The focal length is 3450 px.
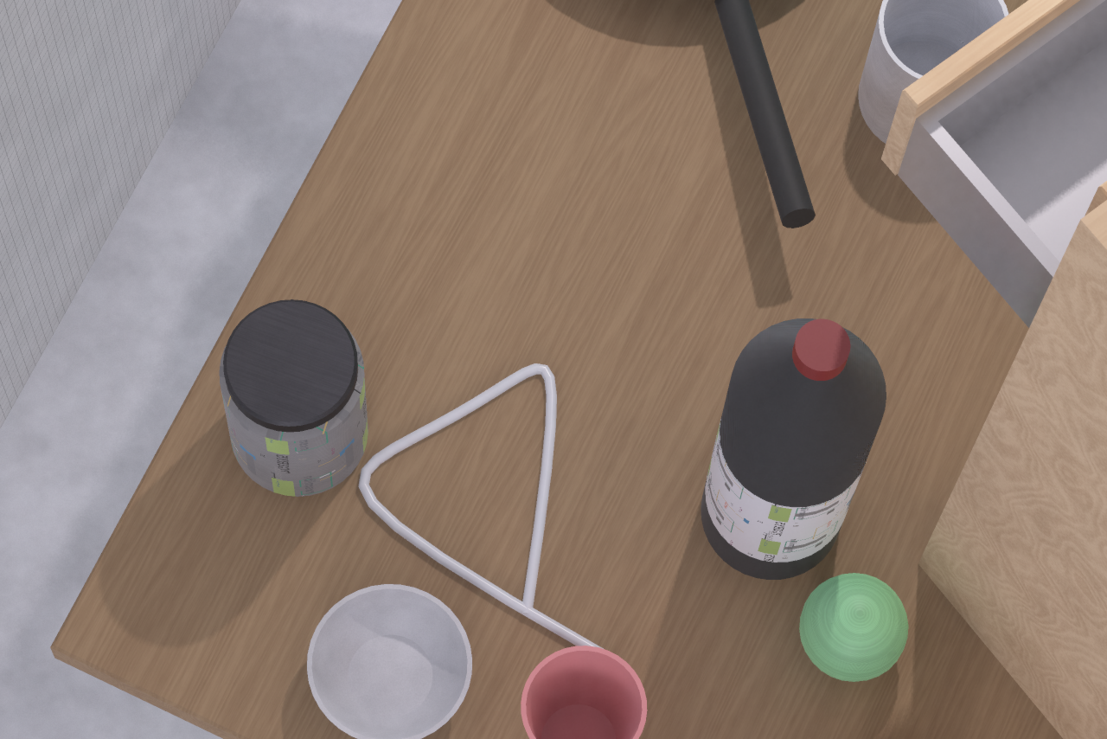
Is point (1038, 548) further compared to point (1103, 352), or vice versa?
point (1038, 548)

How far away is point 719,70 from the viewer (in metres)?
2.248

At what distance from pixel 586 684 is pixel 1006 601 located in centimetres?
25.5

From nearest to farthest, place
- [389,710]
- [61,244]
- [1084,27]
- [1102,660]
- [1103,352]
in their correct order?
[1103,352] → [1084,27] → [1102,660] → [389,710] → [61,244]

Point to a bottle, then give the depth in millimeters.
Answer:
(791, 446), 1908 millimeters

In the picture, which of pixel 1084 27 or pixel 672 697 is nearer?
pixel 1084 27

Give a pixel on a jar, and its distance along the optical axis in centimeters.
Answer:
(295, 397), 202.1 centimeters

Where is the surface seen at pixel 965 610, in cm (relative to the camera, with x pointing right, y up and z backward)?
(25.3, -14.8, -211.8)

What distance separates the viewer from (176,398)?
116.77 inches

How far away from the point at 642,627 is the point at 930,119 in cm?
47.5

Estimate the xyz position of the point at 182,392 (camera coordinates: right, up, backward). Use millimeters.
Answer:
(-319, -20, -2968)

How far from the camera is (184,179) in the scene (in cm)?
303.3

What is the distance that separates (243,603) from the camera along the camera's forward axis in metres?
2.121

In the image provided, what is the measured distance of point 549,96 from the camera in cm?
223.8

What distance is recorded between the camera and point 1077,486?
5.959 ft

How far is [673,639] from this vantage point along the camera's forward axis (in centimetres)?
212.1

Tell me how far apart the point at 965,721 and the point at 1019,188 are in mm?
413

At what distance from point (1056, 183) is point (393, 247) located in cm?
51.6

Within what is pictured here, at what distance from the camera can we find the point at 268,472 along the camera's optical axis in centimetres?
210.1
